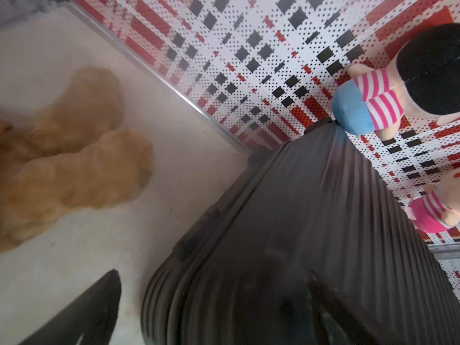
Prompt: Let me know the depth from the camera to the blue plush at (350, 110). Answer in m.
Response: It's 0.306 metres away.

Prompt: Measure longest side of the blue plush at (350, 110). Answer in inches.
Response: Around 3.2 inches, longest side.

